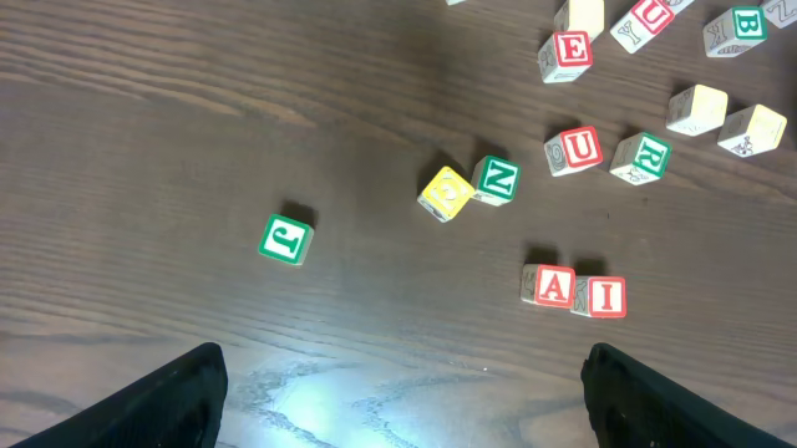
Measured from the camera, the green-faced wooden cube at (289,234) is 29 centimeters away.
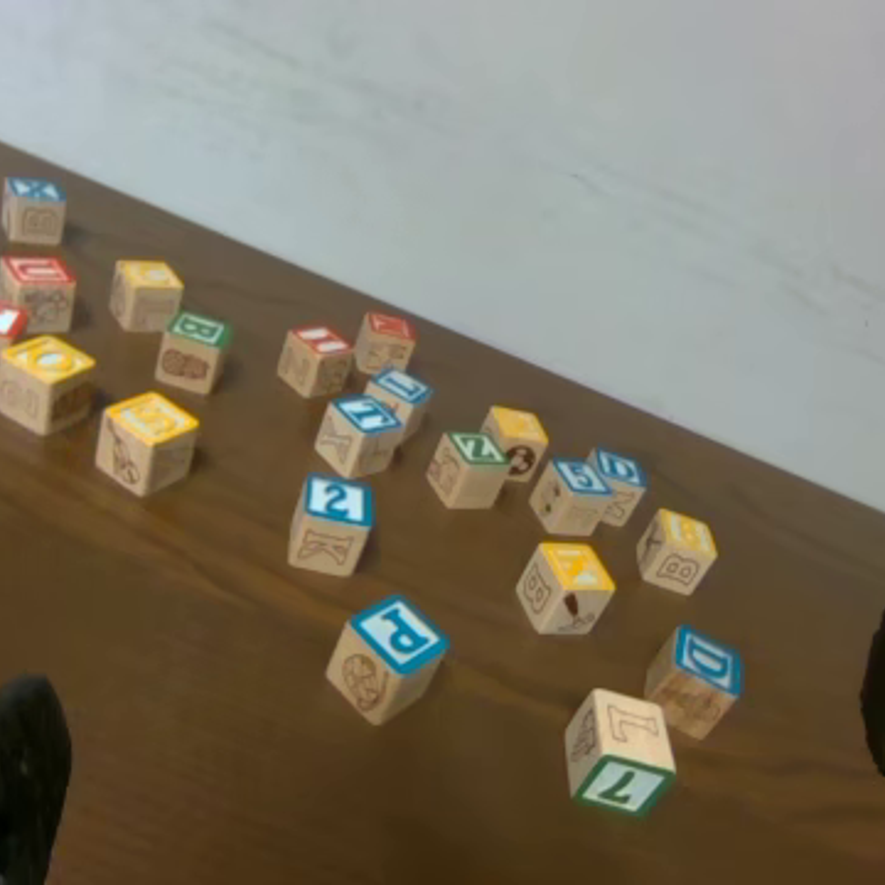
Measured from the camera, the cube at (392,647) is 29 centimeters away.
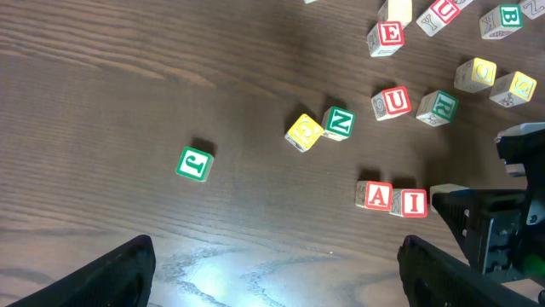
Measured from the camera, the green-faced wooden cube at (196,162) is 29 centimeters away.
